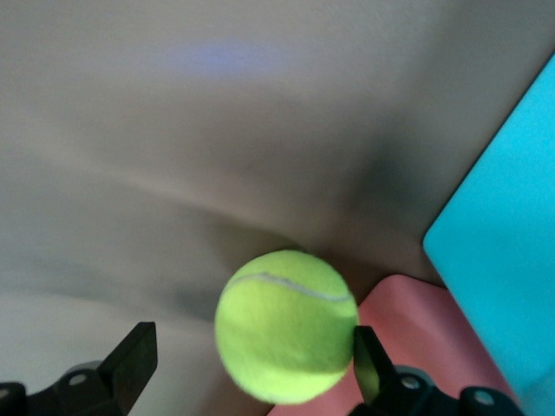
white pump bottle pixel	Not visible
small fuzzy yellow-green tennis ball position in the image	<286, 326>
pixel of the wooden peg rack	No wooden peg rack in this image
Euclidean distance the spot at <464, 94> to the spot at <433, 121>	1.5 cm
